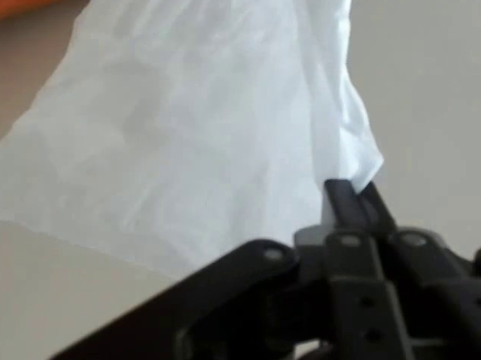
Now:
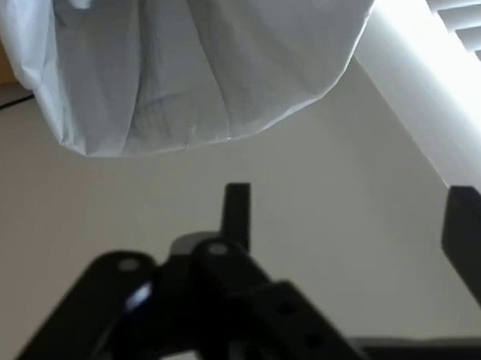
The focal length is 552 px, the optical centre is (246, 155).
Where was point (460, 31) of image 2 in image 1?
out of view
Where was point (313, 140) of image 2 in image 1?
out of view
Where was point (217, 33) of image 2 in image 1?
out of view
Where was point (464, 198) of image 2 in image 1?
on the gripper
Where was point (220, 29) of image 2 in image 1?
out of view
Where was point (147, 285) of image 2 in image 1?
on the gripper
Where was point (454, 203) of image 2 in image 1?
on the gripper
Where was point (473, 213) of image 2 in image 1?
on the gripper
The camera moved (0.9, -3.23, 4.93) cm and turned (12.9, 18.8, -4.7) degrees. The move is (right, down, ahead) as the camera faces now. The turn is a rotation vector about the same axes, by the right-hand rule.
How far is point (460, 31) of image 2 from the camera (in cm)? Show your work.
In image 1: out of view, so can't triangulate
Depth ≈ 71.6 cm
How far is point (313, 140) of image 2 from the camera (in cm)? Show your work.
In image 1: out of view, so can't triangulate
Depth ≈ 67.5 cm
